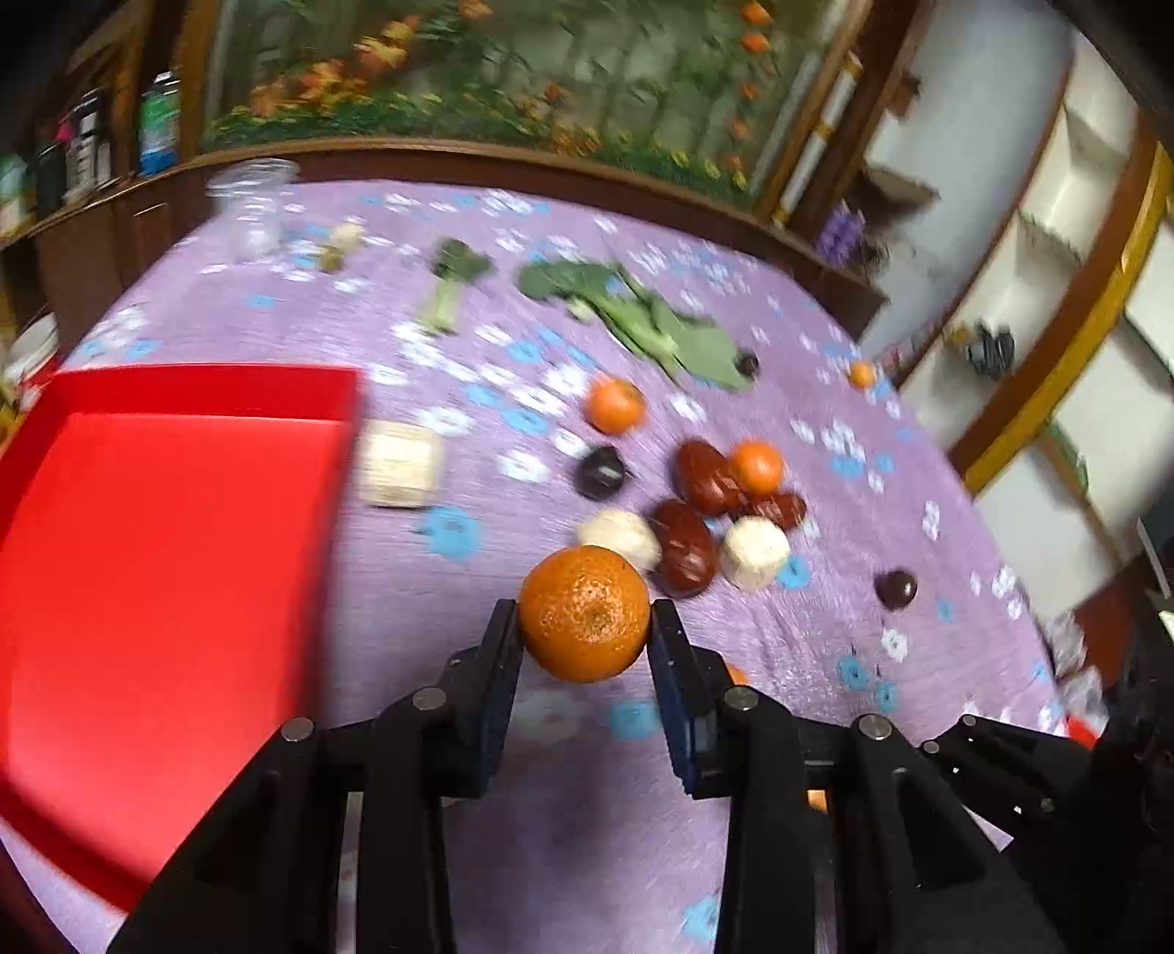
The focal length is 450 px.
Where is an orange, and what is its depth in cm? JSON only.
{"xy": [585, 610], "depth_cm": 10.7}
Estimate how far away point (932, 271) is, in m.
1.127
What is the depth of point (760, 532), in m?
0.205
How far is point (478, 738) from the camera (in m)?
0.072
